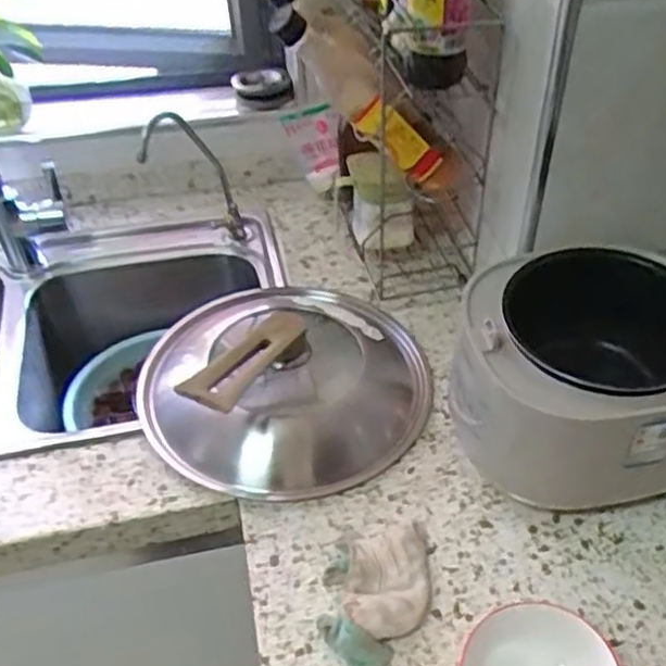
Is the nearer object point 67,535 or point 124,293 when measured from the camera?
point 67,535

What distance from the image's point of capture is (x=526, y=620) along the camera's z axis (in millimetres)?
584

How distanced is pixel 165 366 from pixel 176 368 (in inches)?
0.50

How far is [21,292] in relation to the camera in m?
1.011

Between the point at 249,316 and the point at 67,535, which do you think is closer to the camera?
the point at 67,535

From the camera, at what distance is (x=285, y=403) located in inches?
33.63

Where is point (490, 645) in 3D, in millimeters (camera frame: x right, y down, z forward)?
(133, 265, 592)

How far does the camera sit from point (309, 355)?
82.6 centimetres

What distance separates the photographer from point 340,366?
0.851 m

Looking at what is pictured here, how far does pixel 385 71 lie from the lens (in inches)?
29.21

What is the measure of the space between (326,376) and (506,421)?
0.808ft

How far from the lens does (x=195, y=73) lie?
4.084 feet

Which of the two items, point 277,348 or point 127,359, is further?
point 127,359

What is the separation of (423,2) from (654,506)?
1.802ft

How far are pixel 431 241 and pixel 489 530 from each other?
44.6 cm

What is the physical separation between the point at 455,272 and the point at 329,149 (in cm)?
26.3

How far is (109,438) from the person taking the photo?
816 mm

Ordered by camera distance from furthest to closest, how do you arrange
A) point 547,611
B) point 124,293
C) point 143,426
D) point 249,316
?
point 124,293, point 249,316, point 143,426, point 547,611

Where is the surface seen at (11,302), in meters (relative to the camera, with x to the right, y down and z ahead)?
(-0.413, -0.035, 1.017)

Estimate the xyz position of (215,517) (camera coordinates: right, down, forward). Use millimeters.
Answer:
(-120, 193, 769)

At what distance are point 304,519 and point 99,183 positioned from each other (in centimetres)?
66.4

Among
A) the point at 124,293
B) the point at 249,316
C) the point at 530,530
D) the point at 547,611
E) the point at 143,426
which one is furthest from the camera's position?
the point at 124,293

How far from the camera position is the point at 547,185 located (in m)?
0.795
